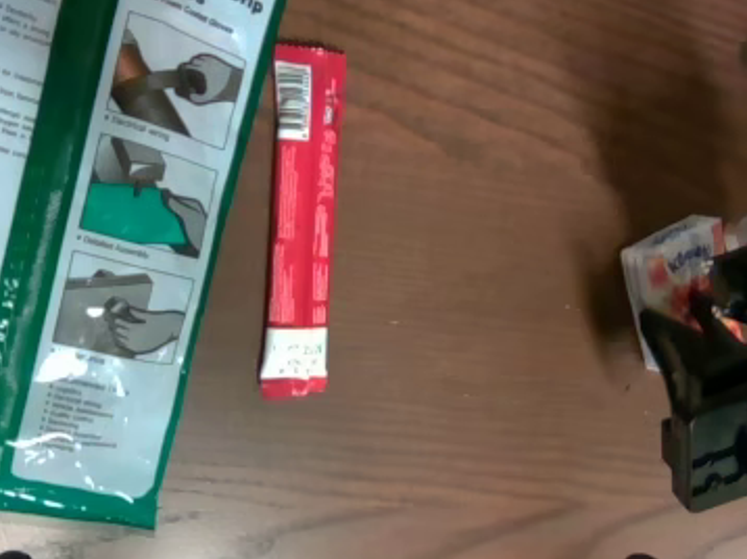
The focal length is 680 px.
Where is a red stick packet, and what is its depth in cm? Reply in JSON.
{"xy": [309, 65], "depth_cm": 29.3}
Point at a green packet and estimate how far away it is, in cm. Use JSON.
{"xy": [69, 107], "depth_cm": 26.0}
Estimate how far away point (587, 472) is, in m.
0.393
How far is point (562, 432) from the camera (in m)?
0.382
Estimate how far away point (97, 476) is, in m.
0.295
